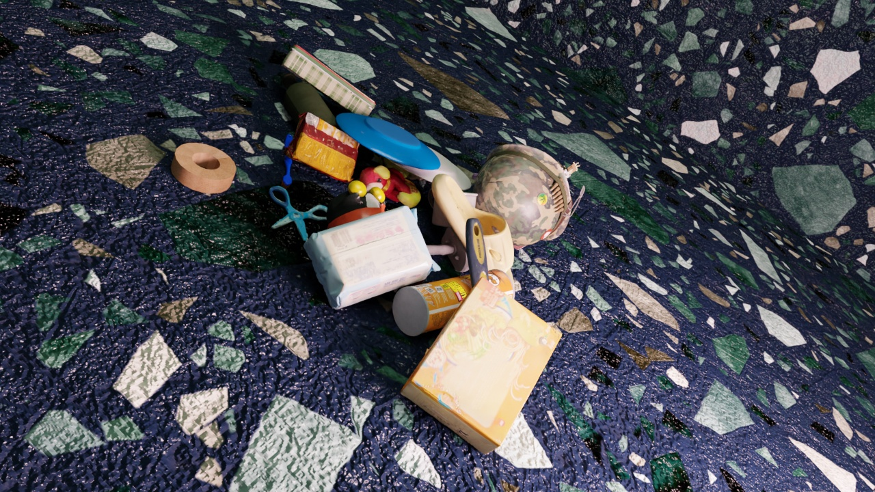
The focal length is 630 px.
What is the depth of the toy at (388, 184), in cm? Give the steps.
Opposite edges: (360, 173), (421, 196)
Physical span ≈ 12.5 cm
Apparent span = √((421 - 360)² + (196 - 173)²) = 65 px
Depth = focal length × physical span / apparent span = 630 × 12.5 / 65 = 121.2 cm
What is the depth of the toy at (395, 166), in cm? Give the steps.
Opposite edges: (374, 155), (419, 179)
Physical span ≈ 10.8 cm
Apparent span = √((419 - 374)² + (179 - 155)²) = 51 px
Depth = focal length × physical span / apparent span = 630 × 10.8 / 51 = 133.4 cm
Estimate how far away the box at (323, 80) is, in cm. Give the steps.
Opposite edges: (287, 53), (371, 111)
Physical span ≈ 21.5 cm
Apparent span = √((371 - 287)² + (111 - 53)²) = 102 px
Depth = focal length × physical span / apparent span = 630 × 21.5 / 102 = 132.8 cm
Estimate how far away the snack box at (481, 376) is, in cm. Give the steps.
Opposite edges: (528, 309), (445, 425)
Physical span ≈ 20.0 cm
Apparent span = √((528 - 445)² + (425 - 309)²) = 143 px
Depth = focal length × physical span / apparent span = 630 × 20.0 / 143 = 88.1 cm
